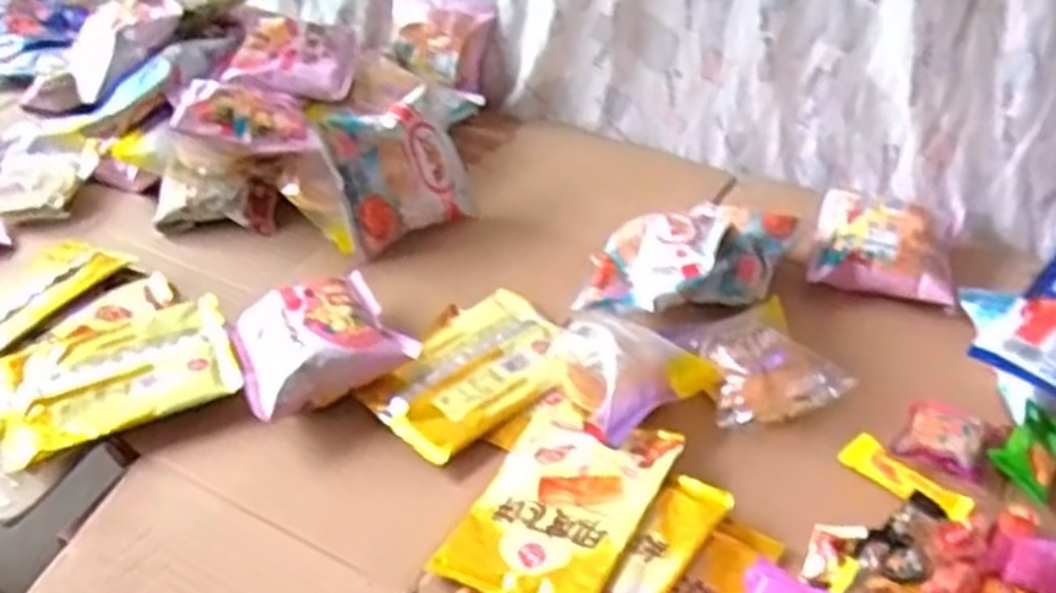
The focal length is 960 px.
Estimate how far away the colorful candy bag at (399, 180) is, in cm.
81.7
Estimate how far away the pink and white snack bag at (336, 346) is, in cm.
69.5
